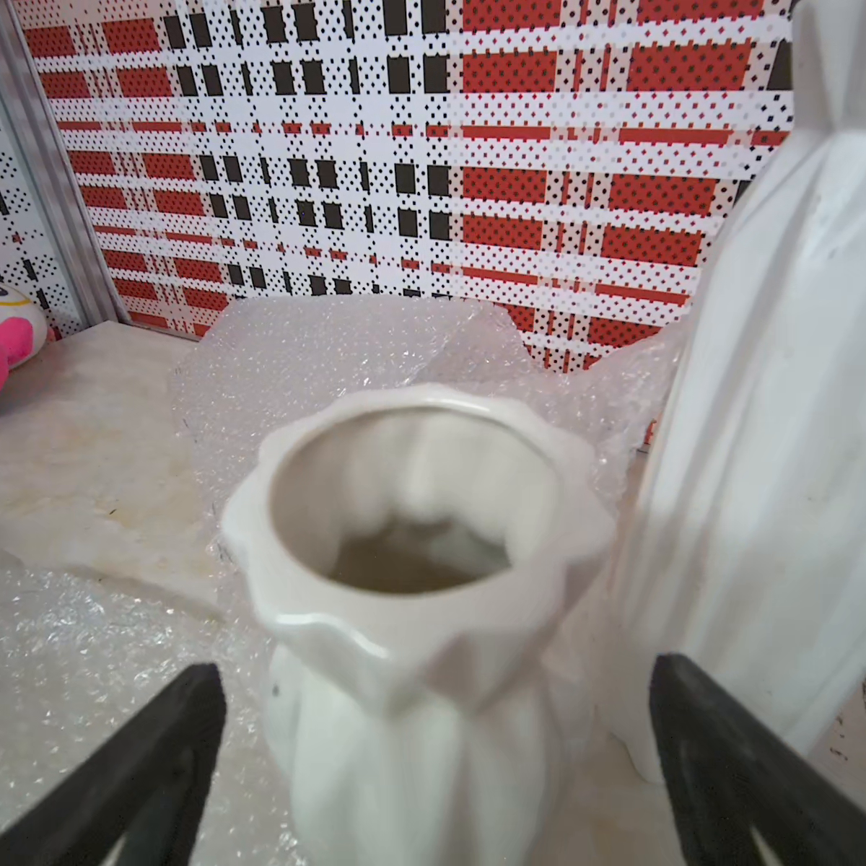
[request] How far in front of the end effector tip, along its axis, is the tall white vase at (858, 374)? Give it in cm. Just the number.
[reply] 4.0
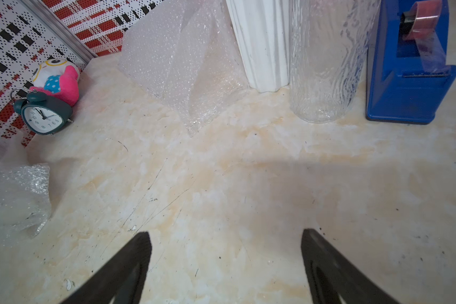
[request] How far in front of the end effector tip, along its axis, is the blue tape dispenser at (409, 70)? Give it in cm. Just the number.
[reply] 13.0
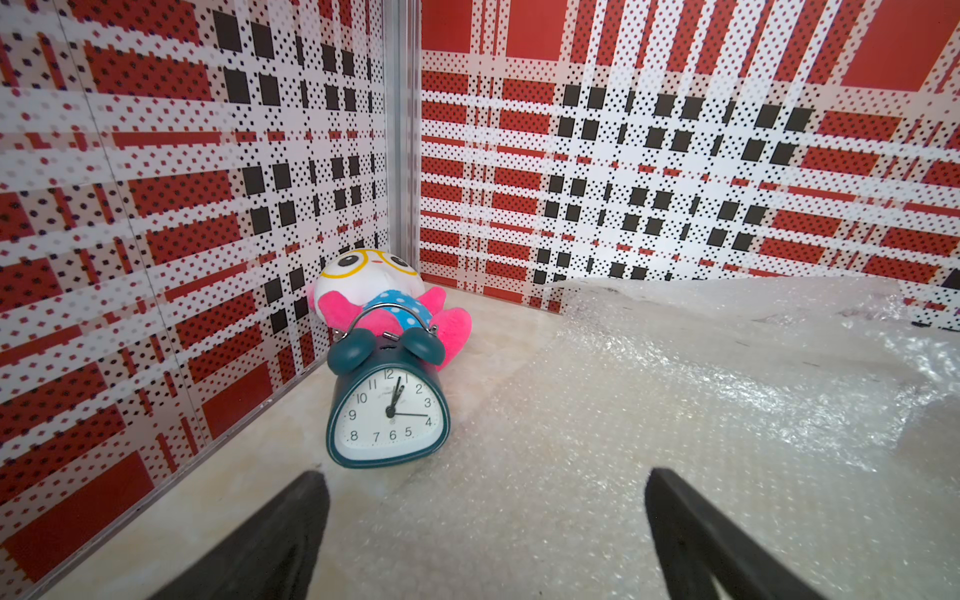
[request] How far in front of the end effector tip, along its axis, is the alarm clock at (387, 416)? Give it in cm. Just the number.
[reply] 11.9
